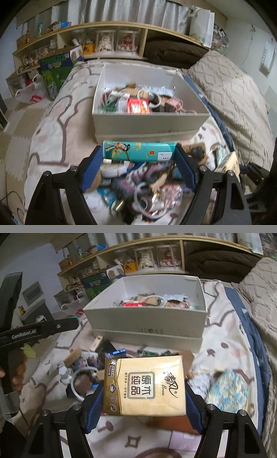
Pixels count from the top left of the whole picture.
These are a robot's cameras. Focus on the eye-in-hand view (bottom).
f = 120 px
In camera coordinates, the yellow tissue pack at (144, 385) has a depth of 92mm.
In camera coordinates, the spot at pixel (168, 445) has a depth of 142mm.
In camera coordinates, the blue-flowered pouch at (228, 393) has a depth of 140mm.
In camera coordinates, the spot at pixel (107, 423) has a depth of 189mm.
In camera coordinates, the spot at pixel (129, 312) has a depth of 249mm.
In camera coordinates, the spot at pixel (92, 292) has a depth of 822mm.
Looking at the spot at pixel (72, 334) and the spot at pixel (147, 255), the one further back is the spot at pixel (147, 255).
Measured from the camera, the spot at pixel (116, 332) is 308mm away.
